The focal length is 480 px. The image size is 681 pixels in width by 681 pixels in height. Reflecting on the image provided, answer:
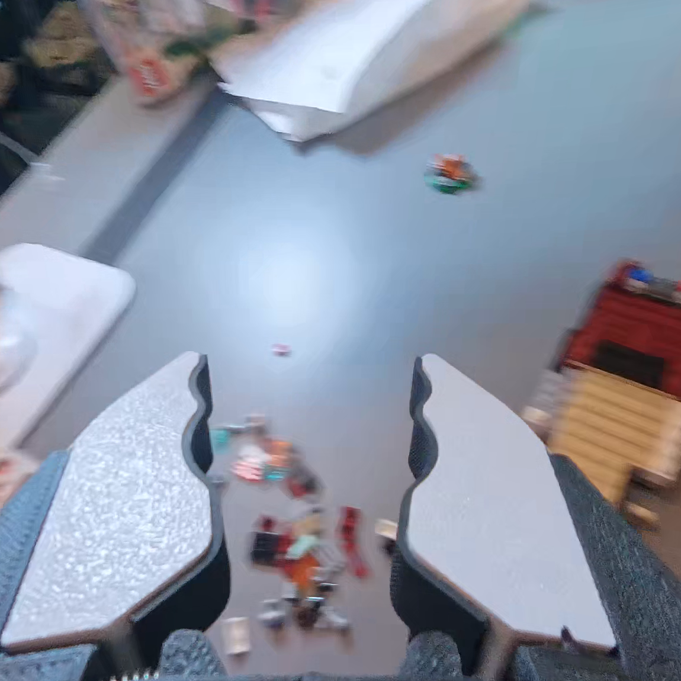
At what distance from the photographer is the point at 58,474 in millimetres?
80

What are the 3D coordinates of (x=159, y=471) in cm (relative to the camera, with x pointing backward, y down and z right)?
(-8.2, 2.4, -3.3)

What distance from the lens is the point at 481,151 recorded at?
1.293 ft

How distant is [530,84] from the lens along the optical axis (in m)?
0.429

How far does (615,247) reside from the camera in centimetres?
31.9

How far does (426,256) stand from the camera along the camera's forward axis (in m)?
0.344

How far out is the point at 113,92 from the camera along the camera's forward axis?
575mm

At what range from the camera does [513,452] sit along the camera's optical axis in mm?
92

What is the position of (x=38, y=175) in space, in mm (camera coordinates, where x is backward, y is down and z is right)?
(-508, -168, -321)

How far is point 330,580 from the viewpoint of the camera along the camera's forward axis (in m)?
0.233

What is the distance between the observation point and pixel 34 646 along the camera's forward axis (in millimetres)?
53

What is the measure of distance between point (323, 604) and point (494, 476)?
18.1 cm

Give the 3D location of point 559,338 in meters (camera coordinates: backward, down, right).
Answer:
(-0.289, 0.002, 0.127)

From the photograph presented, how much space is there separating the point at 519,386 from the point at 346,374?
101mm
